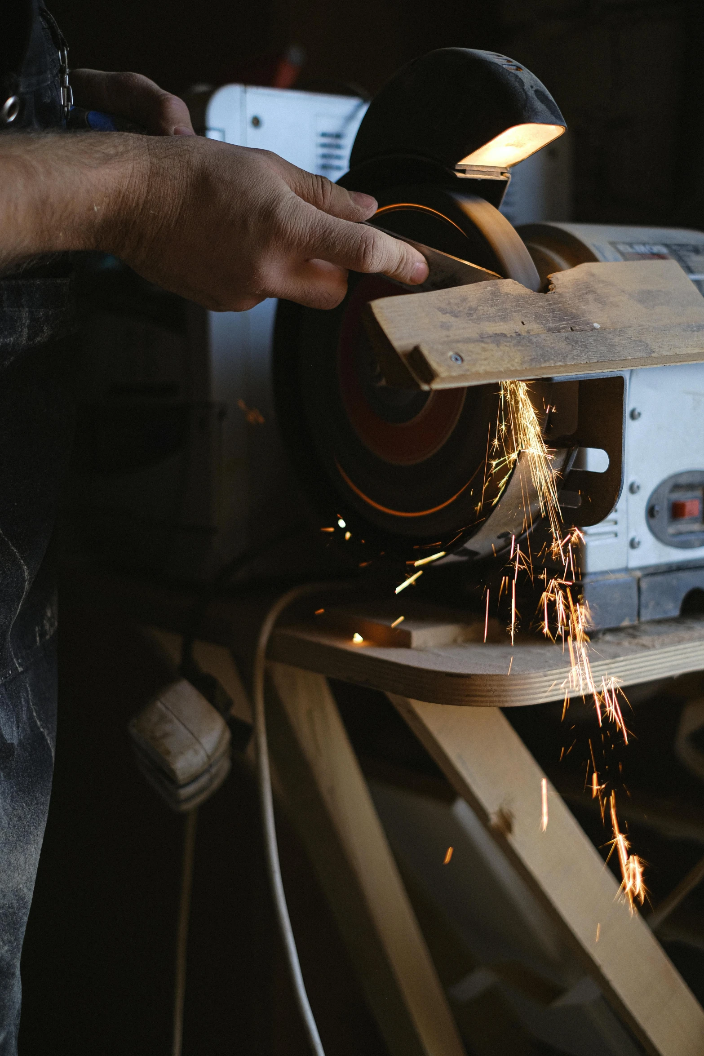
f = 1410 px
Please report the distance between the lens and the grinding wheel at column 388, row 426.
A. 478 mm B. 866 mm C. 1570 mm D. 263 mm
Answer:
B
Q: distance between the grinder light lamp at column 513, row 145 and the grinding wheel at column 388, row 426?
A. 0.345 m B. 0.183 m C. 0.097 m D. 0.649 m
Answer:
B
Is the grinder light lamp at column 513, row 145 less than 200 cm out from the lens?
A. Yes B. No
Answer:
A
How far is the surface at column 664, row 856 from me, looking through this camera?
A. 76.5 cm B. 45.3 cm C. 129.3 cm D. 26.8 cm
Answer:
C
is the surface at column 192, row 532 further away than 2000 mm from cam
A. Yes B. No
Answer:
B
